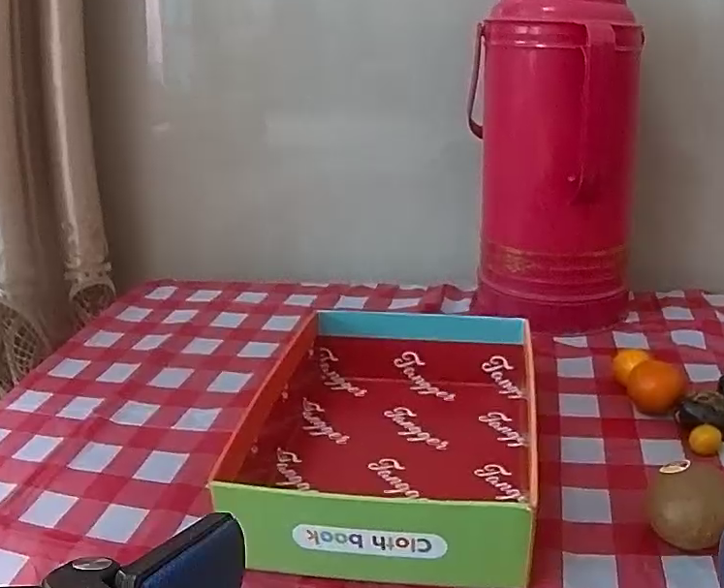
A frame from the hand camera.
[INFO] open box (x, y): 389,452
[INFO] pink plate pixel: pink plate not visible
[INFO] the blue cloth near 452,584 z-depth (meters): not found
